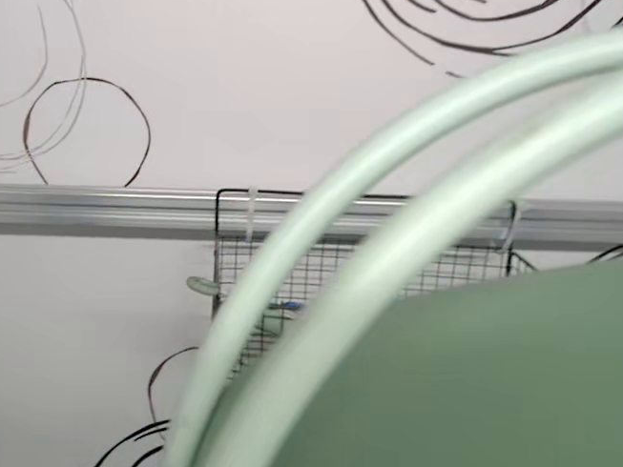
What's the depth to point (x=72, y=338)?
[A] 130.6cm
[B] 14.8cm
[C] 30.6cm
[D] 63.2cm
D
Kindly provide the distance between point (x=72, y=338) and point (x=24, y=111).
[A] 38.7cm
[B] 116.7cm
[C] 67.2cm
[D] 22.3cm
D
Can you see whether point (x=27, y=319) or point (x=498, y=291) is farther from the camera?
[A] point (x=498, y=291)
[B] point (x=27, y=319)
B
Please tell me the depth of point (x=374, y=20) as seen from the camera.
[A] 57.5cm
[B] 120.9cm
[C] 27.3cm
[D] 254.2cm
A
Can you tell how far point (x=10, y=75) is from the camera?
[A] 170.6cm
[B] 54.7cm
[C] 31.0cm
[D] 96.6cm
B
If I'm looking through this camera, how far away is point (x=24, y=111)?
[A] 36.8cm
[B] 55.8cm
B
Tell me how far into the scene point (x=38, y=122) sits, measured from the camera.
[A] 79.0cm
[B] 56.3cm
[C] 40.1cm
[D] 28.6cm
B
What's the distance between point (x=27, y=319) and point (x=374, y=20)?
[A] 73.7cm
[B] 25.6cm
[C] 43.4cm
[D] 125.1cm
C
